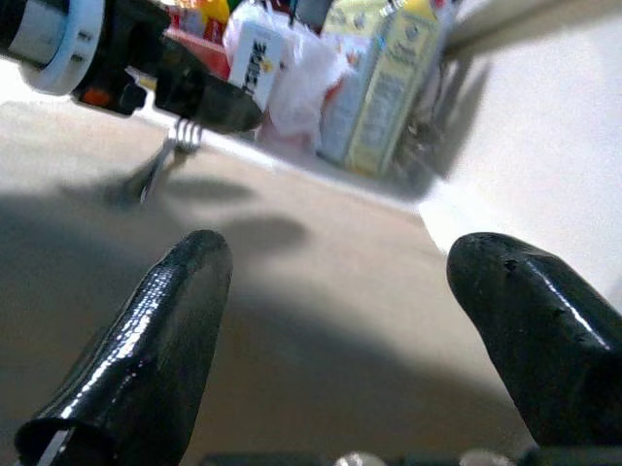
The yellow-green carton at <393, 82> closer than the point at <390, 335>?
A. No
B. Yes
A
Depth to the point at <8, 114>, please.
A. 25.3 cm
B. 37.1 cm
A
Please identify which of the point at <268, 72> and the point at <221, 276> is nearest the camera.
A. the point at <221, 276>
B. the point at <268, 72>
A
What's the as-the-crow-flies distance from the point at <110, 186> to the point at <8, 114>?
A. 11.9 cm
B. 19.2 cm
A
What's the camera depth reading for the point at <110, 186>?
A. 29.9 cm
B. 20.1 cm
B
